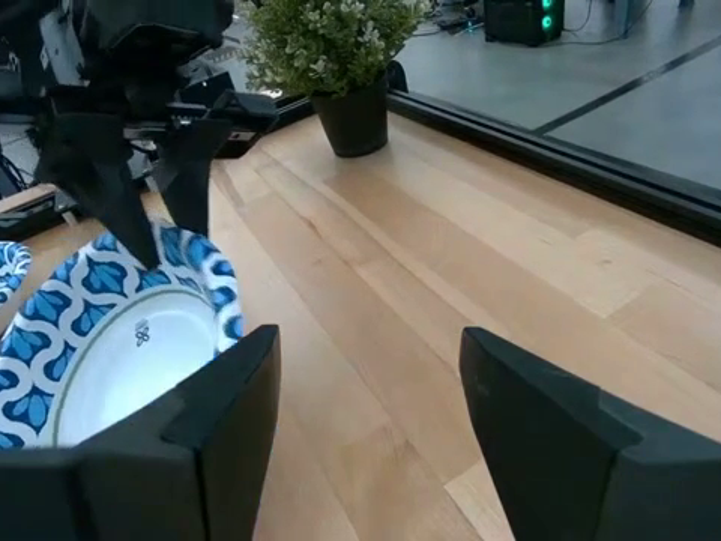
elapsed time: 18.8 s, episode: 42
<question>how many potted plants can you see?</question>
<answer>just one</answer>
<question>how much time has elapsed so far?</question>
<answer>18.8 s</answer>
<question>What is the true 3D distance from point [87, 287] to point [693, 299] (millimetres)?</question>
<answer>Point [693, 299] lies at a distance from point [87, 287] of about 363 millimetres.</answer>
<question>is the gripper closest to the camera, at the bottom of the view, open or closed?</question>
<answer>it's open</answer>
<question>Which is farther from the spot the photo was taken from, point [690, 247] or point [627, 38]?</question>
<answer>Looking at point [690, 247] and point [627, 38], the one further back is point [627, 38].</answer>
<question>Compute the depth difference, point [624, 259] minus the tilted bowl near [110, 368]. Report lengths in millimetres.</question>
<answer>Point [624, 259] is more remote from the camera than the tilted bowl near [110, 368] by 48 millimetres.</answer>
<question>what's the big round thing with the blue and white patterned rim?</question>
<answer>it's a shallow bowl or plate with a plain white middle.</answer>
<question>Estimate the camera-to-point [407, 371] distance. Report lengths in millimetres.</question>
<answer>Point [407, 371] lies at roughly 298 millimetres from the camera.</answer>
